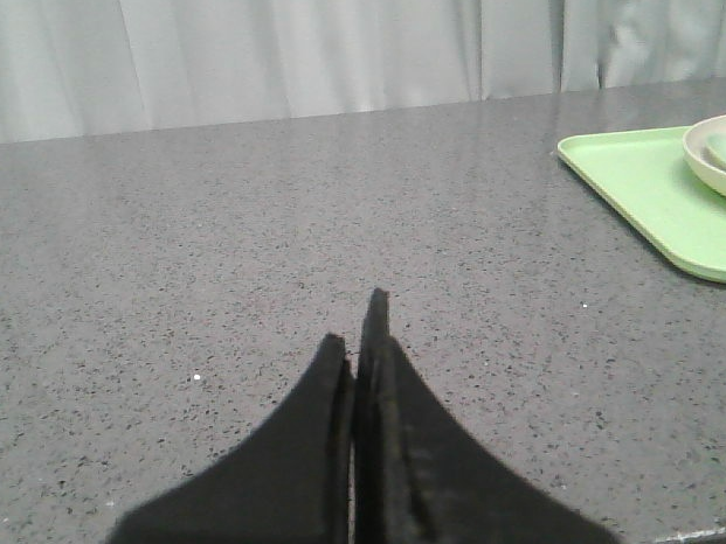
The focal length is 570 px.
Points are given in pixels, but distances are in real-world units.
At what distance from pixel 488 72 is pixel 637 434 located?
597 mm

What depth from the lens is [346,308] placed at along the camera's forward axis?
35.8 centimetres

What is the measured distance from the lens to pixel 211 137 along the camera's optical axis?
2.329 ft

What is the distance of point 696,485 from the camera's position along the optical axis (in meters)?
0.232

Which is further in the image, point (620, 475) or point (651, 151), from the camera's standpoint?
point (651, 151)

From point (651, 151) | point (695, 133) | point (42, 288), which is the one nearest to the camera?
point (42, 288)

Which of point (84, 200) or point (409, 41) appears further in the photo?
point (409, 41)

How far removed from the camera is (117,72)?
2.328 ft

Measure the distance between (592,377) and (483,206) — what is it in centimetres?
21.1

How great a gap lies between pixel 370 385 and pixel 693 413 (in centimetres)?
22.5

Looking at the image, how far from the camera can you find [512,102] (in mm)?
756

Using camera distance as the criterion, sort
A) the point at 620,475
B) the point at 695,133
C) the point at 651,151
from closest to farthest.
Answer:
the point at 620,475 → the point at 695,133 → the point at 651,151

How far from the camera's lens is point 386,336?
11.1 centimetres

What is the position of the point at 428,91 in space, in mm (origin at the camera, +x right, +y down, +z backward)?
(88, -242, -758)

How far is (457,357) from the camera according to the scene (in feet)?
1.015

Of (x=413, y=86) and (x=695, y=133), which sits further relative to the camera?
(x=413, y=86)

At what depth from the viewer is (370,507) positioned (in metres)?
0.079

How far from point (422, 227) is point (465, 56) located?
0.392 metres

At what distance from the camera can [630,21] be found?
0.735 m

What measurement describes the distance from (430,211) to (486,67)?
37.0 cm

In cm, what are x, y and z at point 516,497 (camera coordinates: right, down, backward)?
(1.7, 2.5, -6.4)

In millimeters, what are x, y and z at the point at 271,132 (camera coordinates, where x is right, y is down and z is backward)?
(-114, -175, -712)

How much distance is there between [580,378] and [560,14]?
1.951 feet
